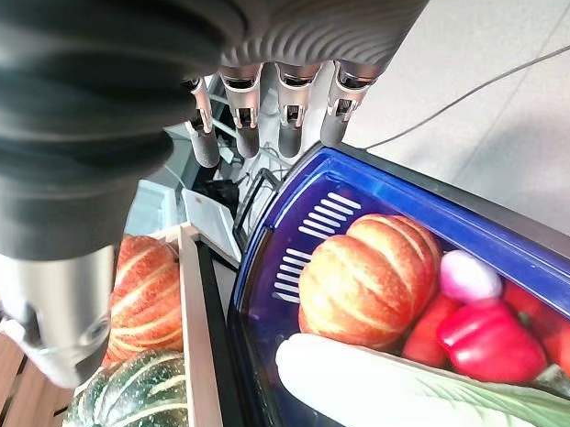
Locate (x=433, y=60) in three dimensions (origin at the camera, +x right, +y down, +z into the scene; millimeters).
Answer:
(372, -386, 785)

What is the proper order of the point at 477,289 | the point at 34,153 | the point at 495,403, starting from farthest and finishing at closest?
the point at 477,289 > the point at 495,403 > the point at 34,153

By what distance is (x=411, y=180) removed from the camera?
0.325 meters

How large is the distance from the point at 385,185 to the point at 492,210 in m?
0.108

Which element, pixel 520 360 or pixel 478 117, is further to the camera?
pixel 478 117

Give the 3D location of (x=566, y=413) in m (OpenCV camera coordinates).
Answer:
(0.253, 0.181, 0.266)

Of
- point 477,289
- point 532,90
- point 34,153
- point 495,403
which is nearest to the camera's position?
point 34,153

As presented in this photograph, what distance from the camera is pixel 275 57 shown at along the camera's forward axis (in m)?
0.081

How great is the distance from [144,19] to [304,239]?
462 mm

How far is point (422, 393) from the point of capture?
0.961 feet

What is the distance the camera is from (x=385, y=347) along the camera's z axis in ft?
1.295

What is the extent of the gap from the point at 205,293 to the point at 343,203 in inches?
10.15

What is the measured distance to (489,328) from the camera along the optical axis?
13.74 inches

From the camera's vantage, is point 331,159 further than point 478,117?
No

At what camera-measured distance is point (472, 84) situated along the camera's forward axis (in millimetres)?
705

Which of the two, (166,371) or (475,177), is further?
(475,177)

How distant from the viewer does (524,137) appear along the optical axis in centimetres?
60.4

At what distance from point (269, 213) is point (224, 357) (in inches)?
8.69

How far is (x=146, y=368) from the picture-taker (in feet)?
1.156

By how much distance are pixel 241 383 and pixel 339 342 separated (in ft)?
0.420

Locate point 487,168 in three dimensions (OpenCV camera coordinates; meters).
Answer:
(0.421, -0.094, 0.648)

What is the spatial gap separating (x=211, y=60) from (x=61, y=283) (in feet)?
0.185

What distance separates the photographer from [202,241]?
0.582m
